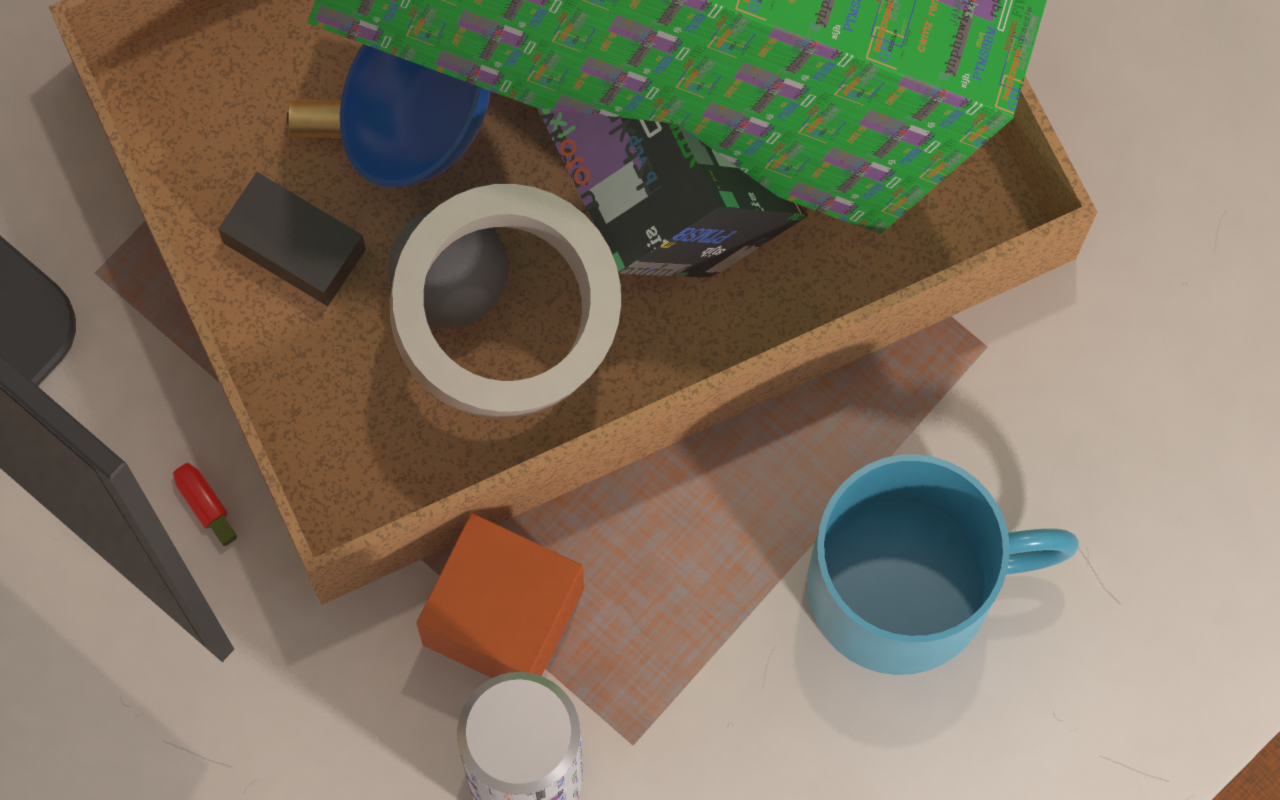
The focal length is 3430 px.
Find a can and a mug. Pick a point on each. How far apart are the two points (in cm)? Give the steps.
Can: pixel (521, 740), depth ≈ 146.8 cm
Mug: pixel (916, 563), depth ≈ 162.1 cm
Gap in the image plane ≈ 19.4 cm
Depth gap = 162.1 − 146.8 = 15.3 cm
Distance = √(gap in the image plane² + depth gap²) = √(19.4² + 15.3²) = 24.7 cm
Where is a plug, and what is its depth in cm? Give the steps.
Location: (203, 502)
Edges: (180, 467), (230, 542)
Span in pixels = √((230 − 180)² + (542 − 467)²) = 90 px
Physical span ≈ 4.3 cm
Distance = focal length × physical span ÷ span in pixels = 3430 × 4.3 ÷ 90 = 163.9 cm
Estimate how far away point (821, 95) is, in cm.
147.6
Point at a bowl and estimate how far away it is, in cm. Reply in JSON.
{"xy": [406, 118], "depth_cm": 165.2}
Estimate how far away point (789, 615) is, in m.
1.619
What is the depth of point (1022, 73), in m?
1.441
